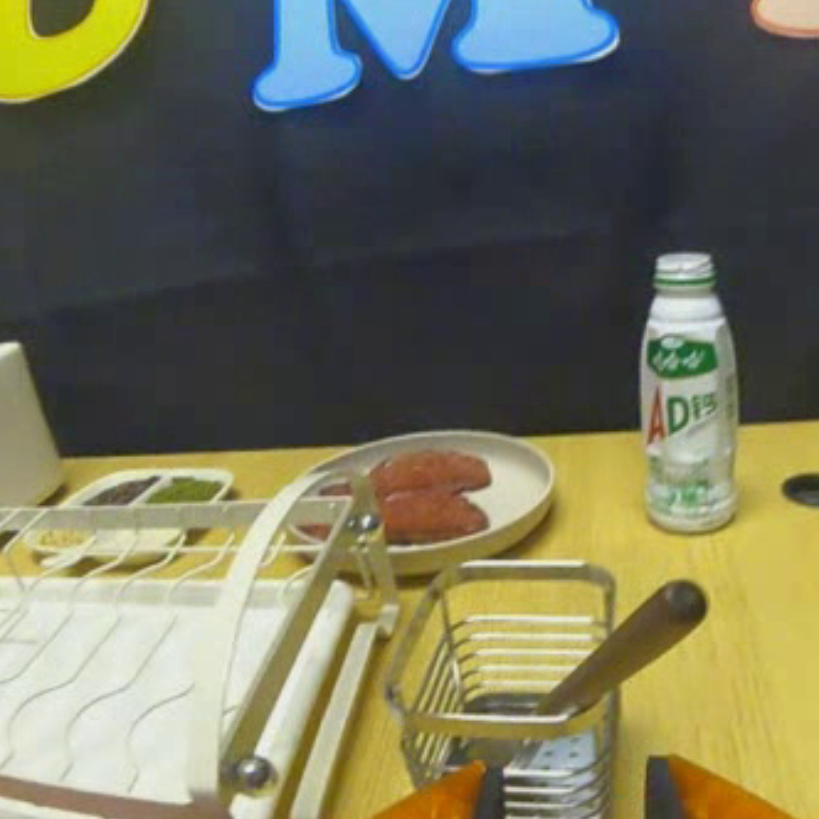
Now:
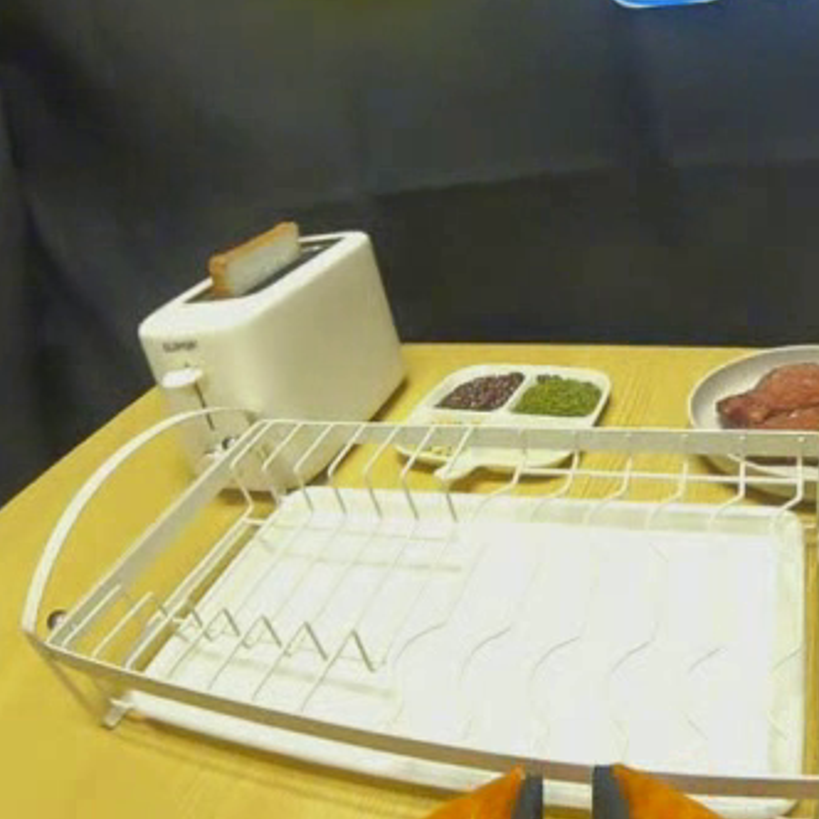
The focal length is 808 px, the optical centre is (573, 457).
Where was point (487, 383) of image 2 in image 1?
[128, 487]
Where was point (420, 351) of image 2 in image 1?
[82, 463]
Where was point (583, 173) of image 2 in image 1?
[224, 277]
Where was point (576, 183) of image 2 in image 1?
[217, 287]
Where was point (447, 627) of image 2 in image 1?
[7, 691]
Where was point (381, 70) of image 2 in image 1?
[58, 184]
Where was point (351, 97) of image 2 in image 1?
[33, 211]
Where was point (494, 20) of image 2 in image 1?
[152, 132]
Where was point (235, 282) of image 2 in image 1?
out of view
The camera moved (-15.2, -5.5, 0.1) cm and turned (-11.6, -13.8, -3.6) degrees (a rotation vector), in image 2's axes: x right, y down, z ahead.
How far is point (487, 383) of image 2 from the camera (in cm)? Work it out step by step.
Same point in image 1: (128, 487)
Lens distortion: too large to triangulate
Depth ≈ 69.3 cm
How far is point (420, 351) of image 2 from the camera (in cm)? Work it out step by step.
Same point in image 1: (82, 463)
Lens distortion: too large to triangulate
Depth ≈ 81.5 cm
